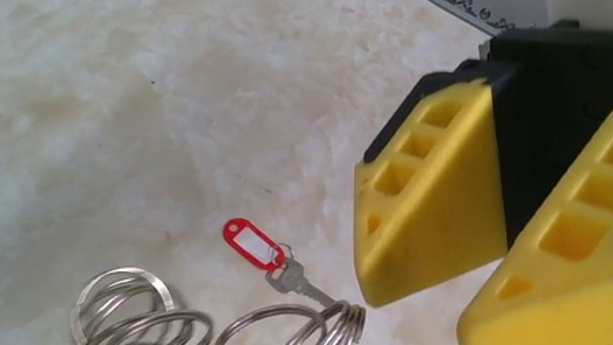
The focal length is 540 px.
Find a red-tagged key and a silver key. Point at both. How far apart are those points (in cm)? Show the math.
Red-tagged key: at (243, 236), depth ≈ 37.1 cm
Silver key: at (288, 280), depth ≈ 36.5 cm
Offset across the image ≈ 4.3 cm
Depth offset = 37.1 - 36.5 = 0.6 cm
Straight-line distance = √(offset across the image² + depth offset²) = √(4.3² + 0.6²) = 4.3 cm
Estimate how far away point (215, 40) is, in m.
0.454
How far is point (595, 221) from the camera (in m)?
0.102
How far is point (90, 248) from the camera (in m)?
0.337
